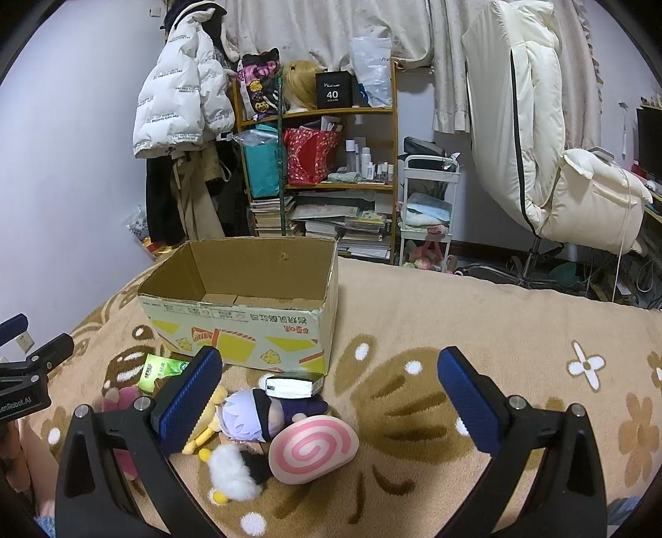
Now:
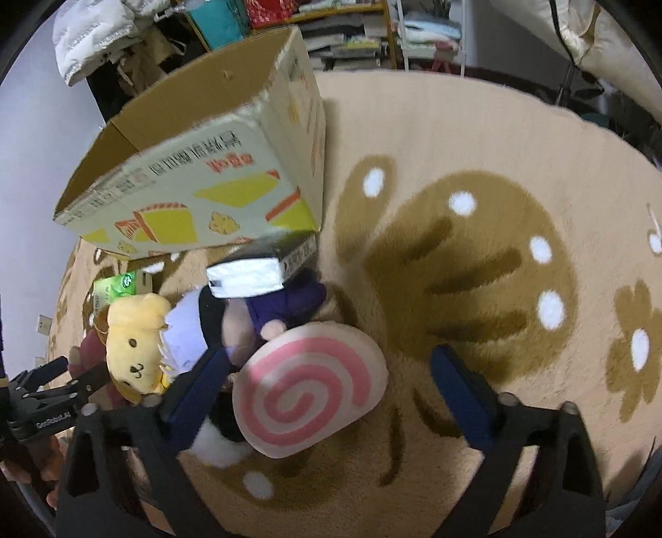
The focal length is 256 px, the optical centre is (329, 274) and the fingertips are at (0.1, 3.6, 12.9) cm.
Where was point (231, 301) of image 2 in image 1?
[274, 400]
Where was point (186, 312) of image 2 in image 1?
[245, 399]
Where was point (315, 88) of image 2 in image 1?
[336, 280]
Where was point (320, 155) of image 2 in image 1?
[332, 328]
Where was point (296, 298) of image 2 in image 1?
[312, 405]
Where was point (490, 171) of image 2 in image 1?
[435, 348]
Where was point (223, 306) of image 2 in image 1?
[270, 401]
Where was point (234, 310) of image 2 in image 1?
[275, 405]
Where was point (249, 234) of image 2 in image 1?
[283, 368]
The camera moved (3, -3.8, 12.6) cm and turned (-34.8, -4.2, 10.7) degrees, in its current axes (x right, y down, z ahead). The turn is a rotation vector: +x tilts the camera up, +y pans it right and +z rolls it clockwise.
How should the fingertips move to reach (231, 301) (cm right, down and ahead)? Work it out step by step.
Match in image 1: (274, 400)
Lens distortion: significant, but it mostly cancels in the depth
With the camera's turn undone = (274, 400) rotated by (34.8, 4.2, -10.7) degrees = (306, 241)
Parallax in x = 306 - 231 = 75 px
Pixels from centre = 306 - 329 = -23 px
Depth = (focal length × move right - pixels from centre × move ahead) / parallax = (256 × 3 - (-23) × 12.6) / 75 = (768 - (-289.8)) / 75 = 1057.8 / 75 = 14.1 cm
Right of the camera ≈ -5.7 cm
Down from the camera ≈ 1.6 cm
From the fingertips = (right, down, depth) - fingertips = (-5.7, 1.6, 14.1) - (0.1, 3.6, 12.9) = (-5.8, -2.0, 1.2) cm
Between the fingers? no
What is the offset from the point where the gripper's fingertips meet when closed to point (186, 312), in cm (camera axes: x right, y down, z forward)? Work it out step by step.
Match in image 1: (245, 399)
Lens distortion: too large to triangulate
Estimated depth ≈ 13.5 cm
Right of the camera ≈ -8.6 cm
Down from the camera ≈ 2.3 cm
From the fingertips = (right, down, depth) - fingertips = (-8.6, 2.3, 13.5) - (0.1, 3.6, 12.9) = (-8.7, -1.3, 0.6) cm
Between the fingers? no
